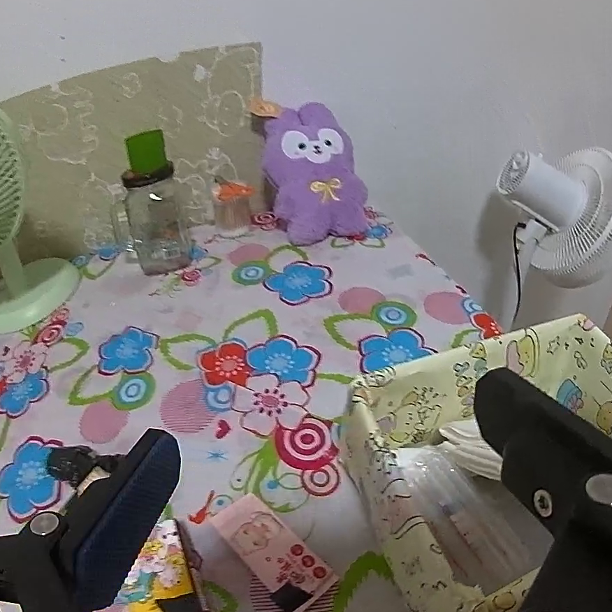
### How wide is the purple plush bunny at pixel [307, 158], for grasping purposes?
11.7 centimetres.

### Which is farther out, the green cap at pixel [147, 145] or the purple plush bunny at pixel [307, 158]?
The purple plush bunny.

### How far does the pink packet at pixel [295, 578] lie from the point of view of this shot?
23.3 centimetres.

